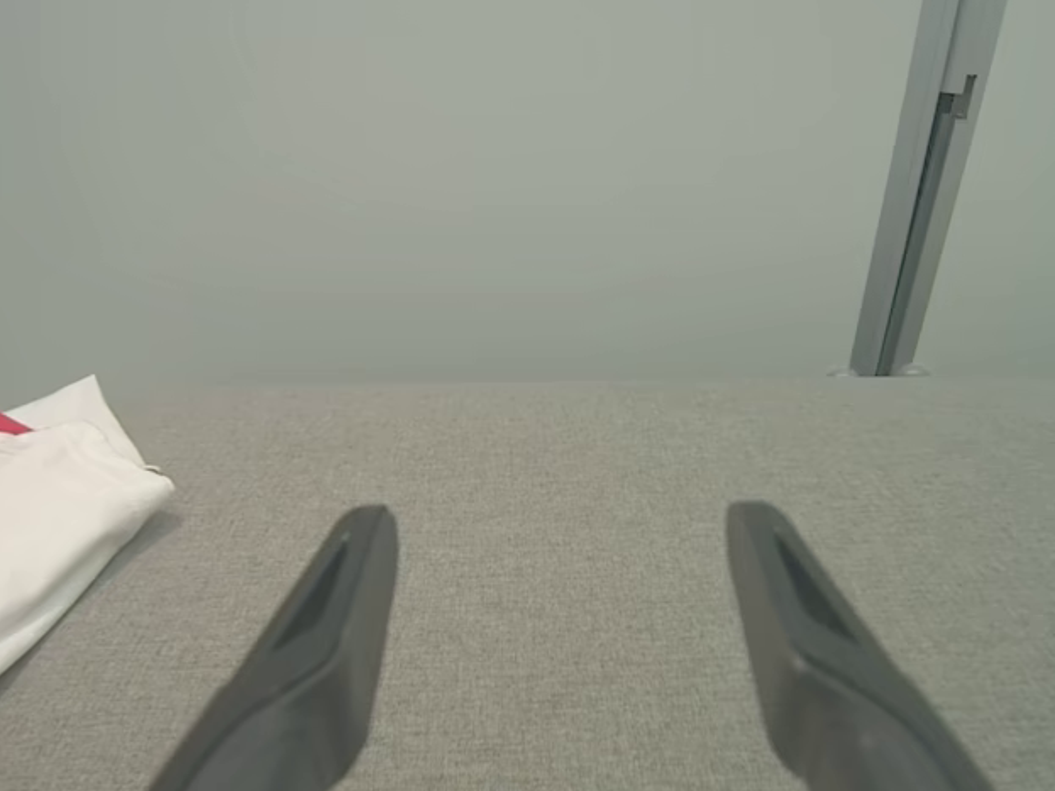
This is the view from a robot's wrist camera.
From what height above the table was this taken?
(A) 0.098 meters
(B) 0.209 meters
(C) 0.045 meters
(B) 0.209 meters
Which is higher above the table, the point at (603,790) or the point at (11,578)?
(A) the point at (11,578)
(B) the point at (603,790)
(A) the point at (11,578)
